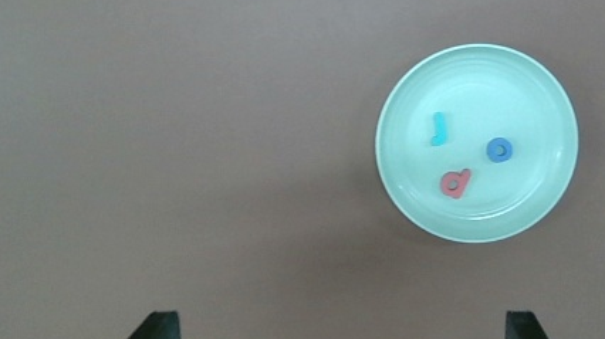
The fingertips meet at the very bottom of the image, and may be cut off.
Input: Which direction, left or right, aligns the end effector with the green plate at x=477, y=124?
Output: right
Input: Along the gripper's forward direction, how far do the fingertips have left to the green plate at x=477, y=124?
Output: The green plate at x=477, y=124 is 15.6 inches ahead.
